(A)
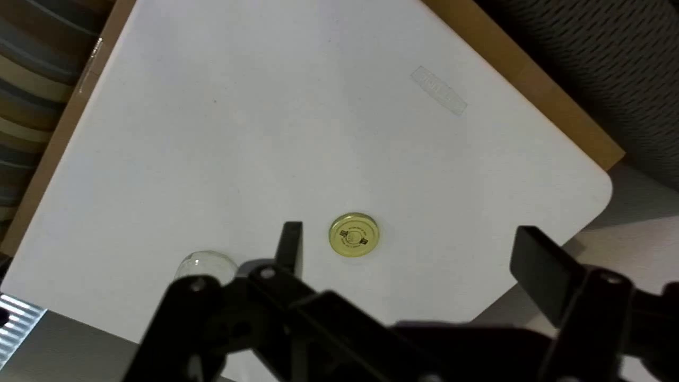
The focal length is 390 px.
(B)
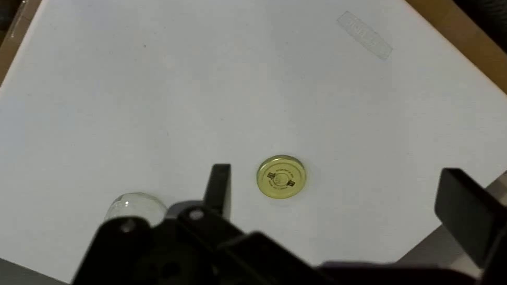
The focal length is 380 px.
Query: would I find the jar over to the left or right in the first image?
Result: Left.
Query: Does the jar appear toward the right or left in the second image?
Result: Left.
